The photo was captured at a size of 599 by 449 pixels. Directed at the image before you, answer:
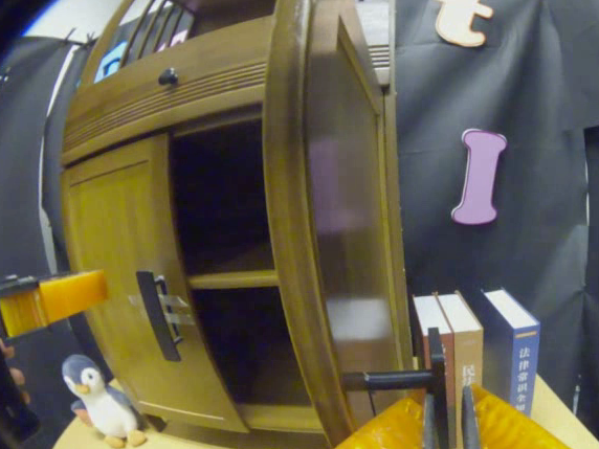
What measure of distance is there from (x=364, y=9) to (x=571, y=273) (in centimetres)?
103.1

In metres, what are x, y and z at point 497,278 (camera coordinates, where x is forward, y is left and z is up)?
(0.900, -0.612, -0.192)

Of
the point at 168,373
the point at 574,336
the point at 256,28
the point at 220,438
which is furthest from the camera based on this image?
the point at 574,336

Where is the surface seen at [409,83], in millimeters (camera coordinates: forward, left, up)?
(910, -291, 497)

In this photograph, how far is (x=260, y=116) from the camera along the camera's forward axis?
1.271 feet

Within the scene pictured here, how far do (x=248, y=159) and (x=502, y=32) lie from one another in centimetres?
92.5

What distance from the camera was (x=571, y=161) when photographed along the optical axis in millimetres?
785

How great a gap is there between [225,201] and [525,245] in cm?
87.4

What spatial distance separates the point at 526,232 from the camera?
33.78 inches

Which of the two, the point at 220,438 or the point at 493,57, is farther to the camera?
the point at 493,57

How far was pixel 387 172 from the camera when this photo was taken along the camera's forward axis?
0.354 meters

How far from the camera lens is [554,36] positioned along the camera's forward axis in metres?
0.747

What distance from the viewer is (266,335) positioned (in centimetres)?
80.5

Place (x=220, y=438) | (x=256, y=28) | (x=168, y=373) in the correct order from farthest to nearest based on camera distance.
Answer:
(x=220, y=438), (x=168, y=373), (x=256, y=28)

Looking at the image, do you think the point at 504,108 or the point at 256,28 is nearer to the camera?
the point at 256,28

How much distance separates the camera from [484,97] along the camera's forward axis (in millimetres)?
850

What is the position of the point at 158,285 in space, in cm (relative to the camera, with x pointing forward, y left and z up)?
(43.6, 20.4, -8.3)

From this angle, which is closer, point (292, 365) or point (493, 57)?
point (292, 365)

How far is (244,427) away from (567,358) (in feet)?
3.487

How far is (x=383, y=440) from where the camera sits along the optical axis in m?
0.086

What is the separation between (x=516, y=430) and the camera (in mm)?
72

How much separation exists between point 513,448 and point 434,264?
96.2cm

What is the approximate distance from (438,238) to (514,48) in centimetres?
77.4
